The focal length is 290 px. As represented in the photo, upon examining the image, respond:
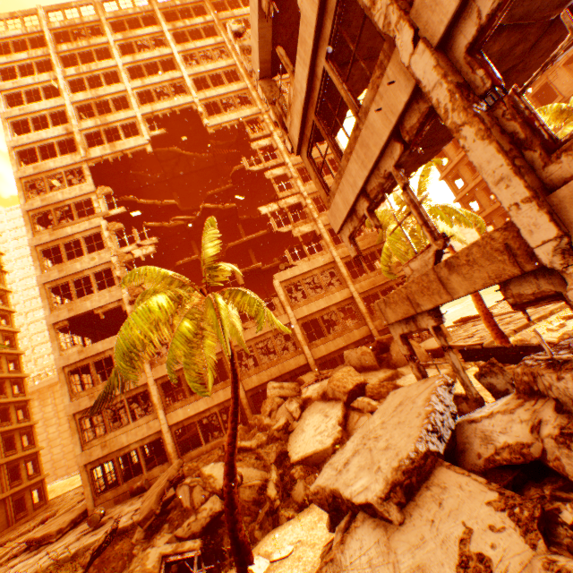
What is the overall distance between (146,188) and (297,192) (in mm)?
15664

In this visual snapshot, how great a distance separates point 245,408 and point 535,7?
19432 millimetres

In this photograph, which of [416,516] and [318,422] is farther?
[318,422]

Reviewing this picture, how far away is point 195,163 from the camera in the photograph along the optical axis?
27.9 meters

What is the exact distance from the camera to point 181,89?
26922mm

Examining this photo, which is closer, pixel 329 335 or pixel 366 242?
pixel 329 335

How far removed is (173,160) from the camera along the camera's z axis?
2655 cm

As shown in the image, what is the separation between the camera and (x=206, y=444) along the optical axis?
17.7 metres

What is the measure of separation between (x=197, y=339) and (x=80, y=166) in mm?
21240

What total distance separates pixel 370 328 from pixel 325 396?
7583 millimetres

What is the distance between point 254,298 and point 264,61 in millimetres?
7774

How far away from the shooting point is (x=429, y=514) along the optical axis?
371 cm

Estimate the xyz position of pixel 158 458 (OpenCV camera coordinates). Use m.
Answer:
(-10.78, 14.57, 24.22)

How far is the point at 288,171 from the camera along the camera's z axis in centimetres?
2388

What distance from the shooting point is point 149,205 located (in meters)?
25.3

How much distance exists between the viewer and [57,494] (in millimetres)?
40219

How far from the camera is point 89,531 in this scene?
43.8 ft

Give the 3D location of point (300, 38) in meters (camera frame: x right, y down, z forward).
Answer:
(0.32, -5.62, 6.50)

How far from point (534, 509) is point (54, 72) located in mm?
38017

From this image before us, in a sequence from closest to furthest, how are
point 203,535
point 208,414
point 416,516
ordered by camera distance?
1. point 416,516
2. point 203,535
3. point 208,414

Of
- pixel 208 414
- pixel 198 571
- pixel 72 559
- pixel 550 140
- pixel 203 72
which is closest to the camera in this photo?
pixel 550 140

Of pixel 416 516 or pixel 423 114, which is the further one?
pixel 423 114

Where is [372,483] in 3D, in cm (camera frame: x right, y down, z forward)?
(131, 300, 438)
